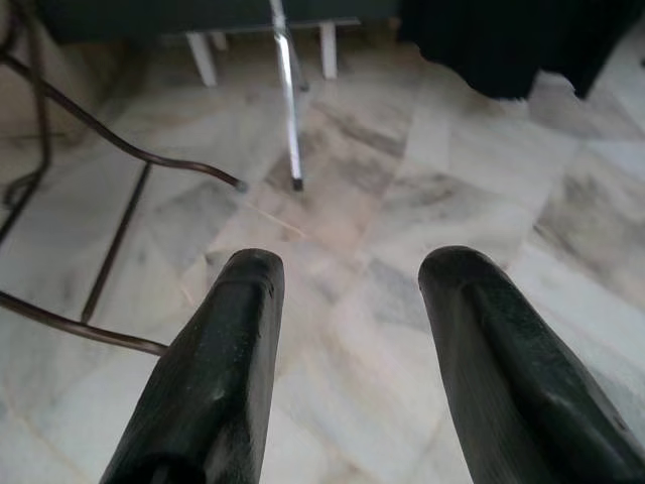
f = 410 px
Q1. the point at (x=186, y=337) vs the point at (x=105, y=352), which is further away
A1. The point at (x=105, y=352).

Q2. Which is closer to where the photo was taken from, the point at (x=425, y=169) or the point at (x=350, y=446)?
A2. The point at (x=350, y=446).

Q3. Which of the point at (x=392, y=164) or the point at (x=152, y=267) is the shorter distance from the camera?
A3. The point at (x=152, y=267).

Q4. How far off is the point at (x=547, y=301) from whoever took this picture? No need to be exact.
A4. About 0.79 m.

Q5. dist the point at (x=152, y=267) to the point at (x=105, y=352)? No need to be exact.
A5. About 0.20 m.

